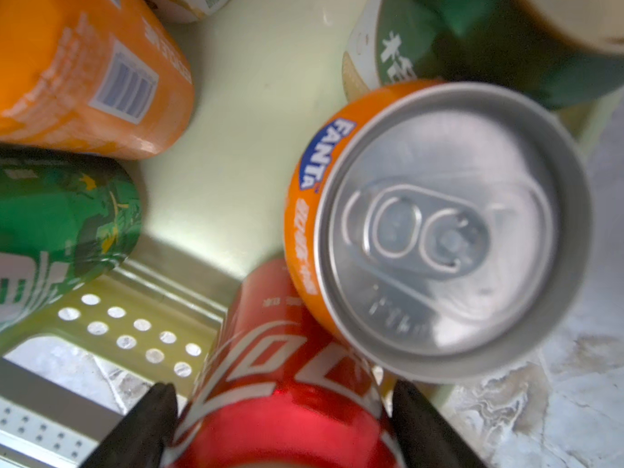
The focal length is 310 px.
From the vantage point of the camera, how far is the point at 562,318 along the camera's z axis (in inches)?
2.64

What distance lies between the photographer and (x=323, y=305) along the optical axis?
6.2 cm

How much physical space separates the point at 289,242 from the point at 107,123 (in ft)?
0.25

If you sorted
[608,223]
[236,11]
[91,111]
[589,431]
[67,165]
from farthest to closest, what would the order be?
[589,431] → [608,223] → [236,11] → [67,165] → [91,111]

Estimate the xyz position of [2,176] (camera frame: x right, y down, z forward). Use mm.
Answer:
(-93, -16, 83)

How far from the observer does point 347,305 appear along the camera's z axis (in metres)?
0.07

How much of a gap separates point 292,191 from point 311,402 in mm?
46

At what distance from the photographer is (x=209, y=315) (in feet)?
0.59

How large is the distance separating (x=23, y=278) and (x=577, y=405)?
0.958 ft

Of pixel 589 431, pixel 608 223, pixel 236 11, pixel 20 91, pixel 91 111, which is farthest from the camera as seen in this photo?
pixel 589 431

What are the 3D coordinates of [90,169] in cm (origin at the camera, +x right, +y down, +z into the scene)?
(-9.7, -2.6, 12.5)

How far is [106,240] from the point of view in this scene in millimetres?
129

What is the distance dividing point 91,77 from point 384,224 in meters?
0.08

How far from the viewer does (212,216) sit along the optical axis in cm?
17.1

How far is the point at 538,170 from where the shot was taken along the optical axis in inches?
2.53

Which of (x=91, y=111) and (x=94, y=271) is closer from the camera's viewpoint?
(x=91, y=111)

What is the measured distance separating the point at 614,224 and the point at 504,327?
18.2cm

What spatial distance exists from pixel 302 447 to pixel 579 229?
6.9 cm

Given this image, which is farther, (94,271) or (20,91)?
(94,271)

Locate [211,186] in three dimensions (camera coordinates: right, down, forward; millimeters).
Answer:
(-57, -25, 168)

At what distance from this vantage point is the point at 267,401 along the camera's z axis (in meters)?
0.07

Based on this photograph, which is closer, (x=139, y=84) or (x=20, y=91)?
(x=20, y=91)

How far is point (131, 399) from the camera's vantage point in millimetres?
187
